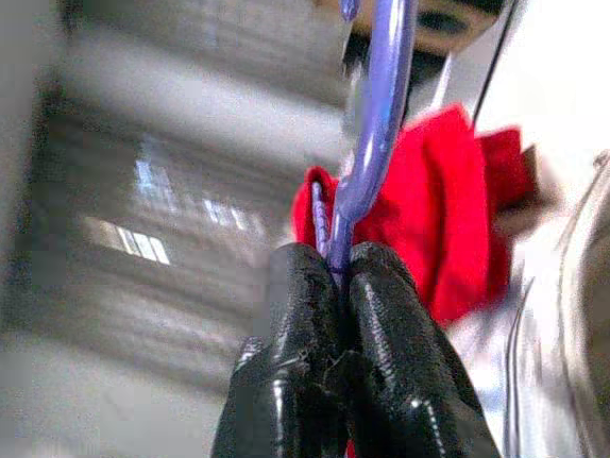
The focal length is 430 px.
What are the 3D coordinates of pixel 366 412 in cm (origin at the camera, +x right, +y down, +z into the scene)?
(0.9, 2.6, 6.1)

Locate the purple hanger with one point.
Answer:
[377,106]

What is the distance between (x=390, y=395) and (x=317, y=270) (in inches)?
1.03

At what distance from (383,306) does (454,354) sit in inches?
0.50

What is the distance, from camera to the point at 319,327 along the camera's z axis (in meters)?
0.065

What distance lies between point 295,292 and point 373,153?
2.6 centimetres

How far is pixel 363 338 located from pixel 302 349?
0.012m

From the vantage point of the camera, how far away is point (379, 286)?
0.242 ft

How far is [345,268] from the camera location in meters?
0.083

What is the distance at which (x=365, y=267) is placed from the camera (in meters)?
0.080

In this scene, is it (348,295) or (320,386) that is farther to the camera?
(348,295)

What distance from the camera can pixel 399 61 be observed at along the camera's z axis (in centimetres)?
6.6

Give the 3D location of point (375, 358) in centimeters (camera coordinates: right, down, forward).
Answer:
(1.0, 1.9, 6.3)

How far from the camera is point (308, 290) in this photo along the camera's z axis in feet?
0.235

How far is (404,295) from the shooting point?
71 mm

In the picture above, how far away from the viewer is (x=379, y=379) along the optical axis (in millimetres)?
61

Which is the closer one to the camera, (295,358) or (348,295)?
(295,358)
